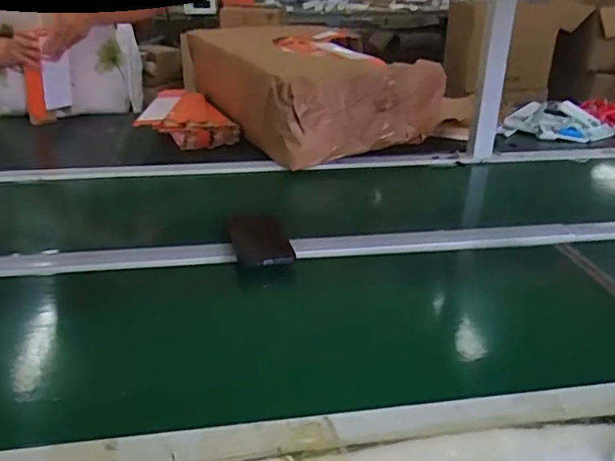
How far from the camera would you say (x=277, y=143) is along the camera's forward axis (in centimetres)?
106.6

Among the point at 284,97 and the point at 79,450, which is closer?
the point at 79,450

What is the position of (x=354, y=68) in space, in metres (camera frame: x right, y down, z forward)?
(0.090, -0.310, 1.076)

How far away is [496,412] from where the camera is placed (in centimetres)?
51.5

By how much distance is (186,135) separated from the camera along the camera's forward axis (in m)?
1.18

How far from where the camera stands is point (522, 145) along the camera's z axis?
129.5 centimetres

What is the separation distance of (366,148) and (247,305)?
1.790 feet

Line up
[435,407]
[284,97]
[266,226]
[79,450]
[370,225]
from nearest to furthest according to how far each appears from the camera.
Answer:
[79,450]
[435,407]
[266,226]
[284,97]
[370,225]

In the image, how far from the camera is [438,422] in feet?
1.66

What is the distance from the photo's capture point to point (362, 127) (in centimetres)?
109.1

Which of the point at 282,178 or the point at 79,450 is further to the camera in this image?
the point at 282,178

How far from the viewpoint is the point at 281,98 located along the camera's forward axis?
100.3cm

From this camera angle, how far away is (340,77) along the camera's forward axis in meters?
1.05

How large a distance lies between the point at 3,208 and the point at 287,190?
2.646ft

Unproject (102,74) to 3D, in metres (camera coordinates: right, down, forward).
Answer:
(-0.497, -0.378, 1.365)

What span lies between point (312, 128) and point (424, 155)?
27.1 centimetres

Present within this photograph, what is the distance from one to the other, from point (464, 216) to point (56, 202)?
1012mm

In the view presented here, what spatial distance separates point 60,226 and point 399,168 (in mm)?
921

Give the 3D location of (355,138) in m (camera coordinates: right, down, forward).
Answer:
(0.093, -0.179, 1.098)

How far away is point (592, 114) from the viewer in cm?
140.1

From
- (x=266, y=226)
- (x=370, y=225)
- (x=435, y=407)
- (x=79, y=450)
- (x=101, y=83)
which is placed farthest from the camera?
(x=101, y=83)

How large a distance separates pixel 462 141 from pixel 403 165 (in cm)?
17.9

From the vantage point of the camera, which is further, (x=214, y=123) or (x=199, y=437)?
(x=214, y=123)
